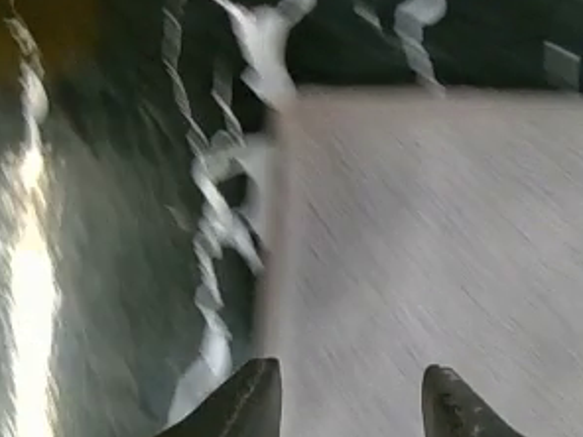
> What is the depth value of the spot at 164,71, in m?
0.18 m
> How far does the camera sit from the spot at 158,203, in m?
0.18 m
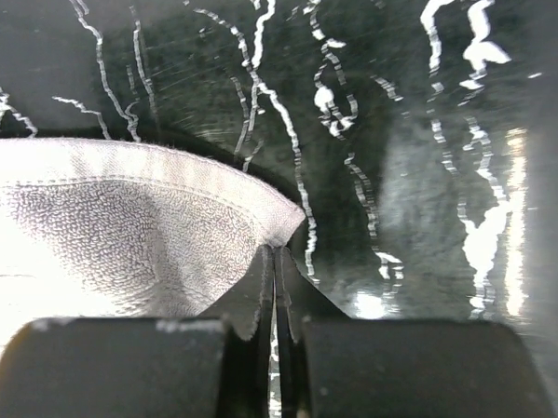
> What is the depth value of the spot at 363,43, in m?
0.13 m
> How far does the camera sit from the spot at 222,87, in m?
0.14 m
